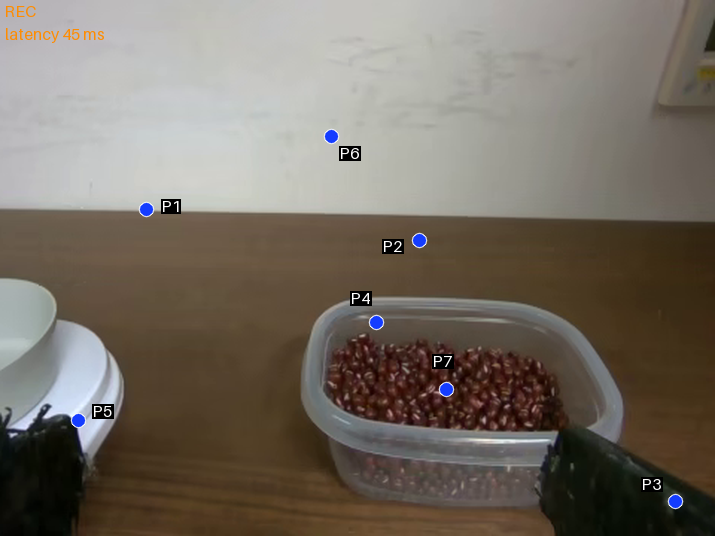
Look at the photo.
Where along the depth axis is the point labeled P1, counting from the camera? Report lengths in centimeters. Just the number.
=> 62.2
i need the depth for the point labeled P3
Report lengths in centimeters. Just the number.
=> 6.7
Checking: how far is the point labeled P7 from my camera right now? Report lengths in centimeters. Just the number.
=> 28.2
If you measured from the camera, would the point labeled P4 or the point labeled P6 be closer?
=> point labeled P4
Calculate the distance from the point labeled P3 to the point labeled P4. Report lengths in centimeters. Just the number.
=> 25.1
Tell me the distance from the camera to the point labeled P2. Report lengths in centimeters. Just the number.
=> 56.6
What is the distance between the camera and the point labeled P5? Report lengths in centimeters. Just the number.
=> 27.1
